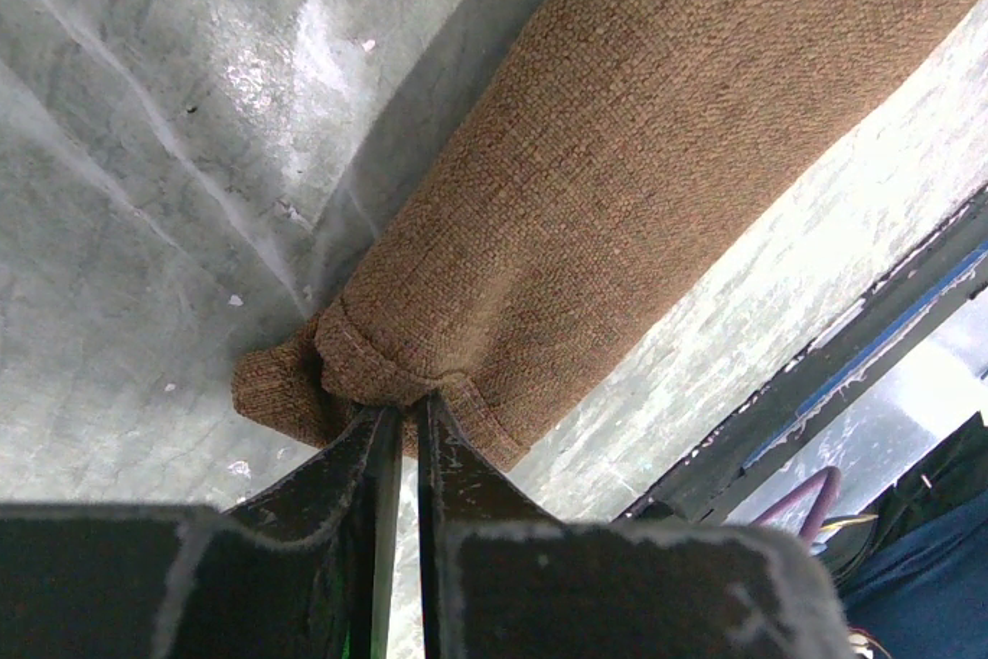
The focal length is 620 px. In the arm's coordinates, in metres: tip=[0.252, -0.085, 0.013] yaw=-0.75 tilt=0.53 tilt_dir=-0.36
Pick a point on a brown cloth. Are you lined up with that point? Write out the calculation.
Brown cloth: at (681, 87)
Where the gripper would land: (394, 376)
Error right in the image ~ 0.044 m
Error up in the image ~ 0.073 m
Image right, in the arm's axes = (cos(yaw), sin(yaw)) = (cos(-0.75), sin(-0.75)) = (0.732, -0.682)
Image up, in the arm's axes = (-sin(yaw), cos(yaw)) = (0.682, 0.732)
Move = error right * image right + error up * image up = 0.044 * (0.732, -0.682) + 0.073 * (0.682, 0.732) = (0.082, 0.023) m
Goal = tip + move = (0.252, -0.085) + (0.082, 0.023) = (0.334, -0.062) m
Length of the move = sqrt(0.082**2 + 0.023**2) = 0.085 m
Lined up (within 0.02 m)? 0.085 >= 0.02, so no
